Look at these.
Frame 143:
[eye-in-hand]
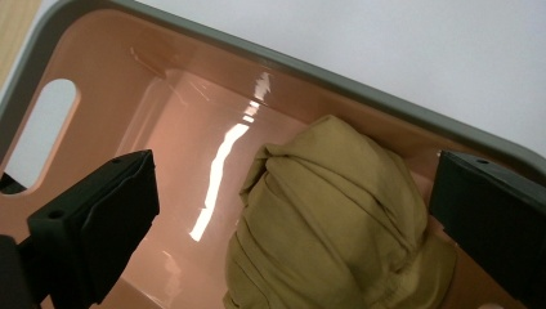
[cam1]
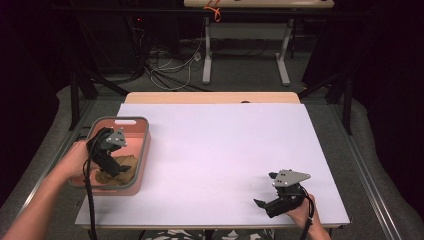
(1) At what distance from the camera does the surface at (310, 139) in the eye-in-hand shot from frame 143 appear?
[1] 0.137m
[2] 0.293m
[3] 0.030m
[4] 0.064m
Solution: [1] 0.137m
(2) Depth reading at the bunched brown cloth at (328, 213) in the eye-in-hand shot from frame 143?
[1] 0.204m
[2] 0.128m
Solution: [2] 0.128m
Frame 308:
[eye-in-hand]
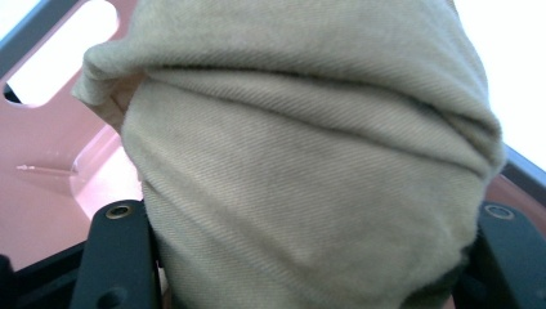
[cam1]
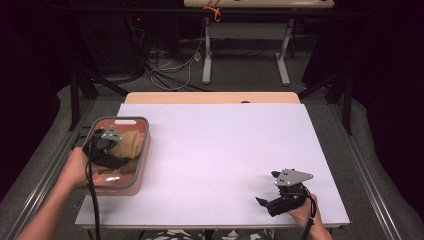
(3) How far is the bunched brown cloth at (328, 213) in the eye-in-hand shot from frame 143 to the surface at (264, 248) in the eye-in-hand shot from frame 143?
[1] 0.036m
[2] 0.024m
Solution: [1] 0.036m
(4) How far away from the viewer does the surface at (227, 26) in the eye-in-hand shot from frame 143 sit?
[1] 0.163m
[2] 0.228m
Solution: [2] 0.228m
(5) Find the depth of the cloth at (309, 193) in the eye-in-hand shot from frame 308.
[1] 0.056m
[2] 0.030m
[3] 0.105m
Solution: [1] 0.056m
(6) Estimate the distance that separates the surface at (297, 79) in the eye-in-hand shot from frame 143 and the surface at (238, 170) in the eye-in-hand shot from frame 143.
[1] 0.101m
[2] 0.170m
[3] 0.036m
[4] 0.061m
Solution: [1] 0.101m
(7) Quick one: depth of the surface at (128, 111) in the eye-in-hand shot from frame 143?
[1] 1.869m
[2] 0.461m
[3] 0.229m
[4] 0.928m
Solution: [3] 0.229m
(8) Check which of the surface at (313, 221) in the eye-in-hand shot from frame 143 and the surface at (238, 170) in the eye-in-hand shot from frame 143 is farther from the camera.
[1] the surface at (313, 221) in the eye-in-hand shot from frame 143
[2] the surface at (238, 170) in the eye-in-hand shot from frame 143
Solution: [2] the surface at (238, 170) in the eye-in-hand shot from frame 143
